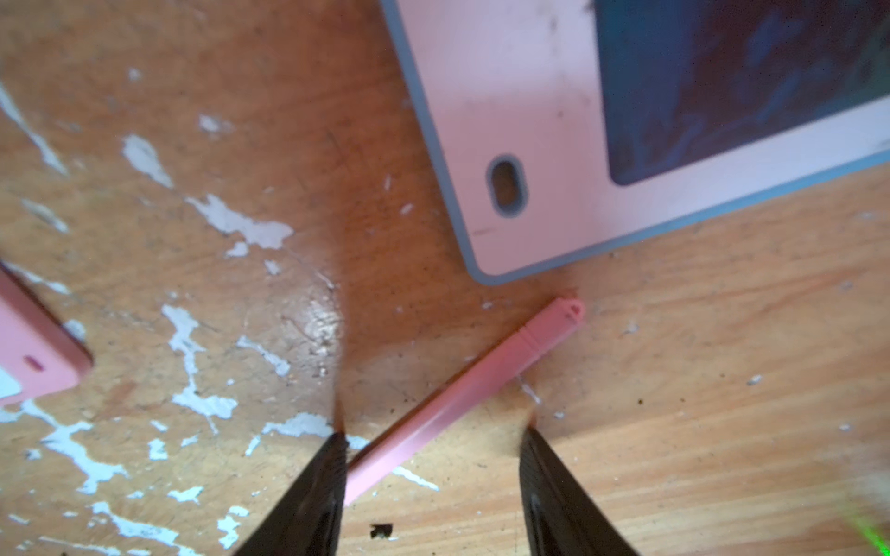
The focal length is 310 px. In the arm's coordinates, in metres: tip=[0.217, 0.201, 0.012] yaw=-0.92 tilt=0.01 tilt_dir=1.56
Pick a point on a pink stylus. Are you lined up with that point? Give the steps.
Pink stylus: pixel (462, 395)
Spot straight below the gripper: (439, 449)
Offset right in the image ≈ 0.006 m
Offset up in the image ≈ 0.023 m
Image right, in the arm's axes = (cos(yaw), sin(yaw)) = (cos(-0.92), sin(-0.92)) = (0.606, -0.796)
Image up, in the arm's axes = (-sin(yaw), cos(yaw)) = (0.796, 0.606)
Move = offset right × image right + offset up × image up = 0.006 × (0.606, -0.796) + 0.023 × (0.796, 0.606) = (0.022, 0.009) m
Target = tip + move = (0.217, 0.201) + (0.022, 0.009) = (0.239, 0.210) m
Distance to move = √(0.022² + 0.009²) = 0.024 m
Lined up (within 0.02 m)? 0.024 ≥ 0.02, so no
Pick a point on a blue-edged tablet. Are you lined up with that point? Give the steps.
Blue-edged tablet: pixel (530, 121)
Spot straight below the gripper: (439, 449)
Offset right in the image ≈ 0.015 m
Offset up in the image ≈ 0.086 m
Image right, in the arm's axes = (cos(yaw), sin(yaw)) = (cos(-0.92), sin(-0.92)) = (0.606, -0.796)
Image up, in the arm's axes = (-sin(yaw), cos(yaw)) = (0.796, 0.606)
Move = offset right × image right + offset up × image up = 0.015 × (0.606, -0.796) + 0.086 × (0.796, 0.606) = (0.078, 0.040) m
Target = tip + move = (0.217, 0.201) + (0.078, 0.040) = (0.295, 0.241) m
Distance to move = √(0.078² + 0.040²) = 0.088 m
Lined up (within 0.02 m)? 0.088 ≥ 0.02, so no
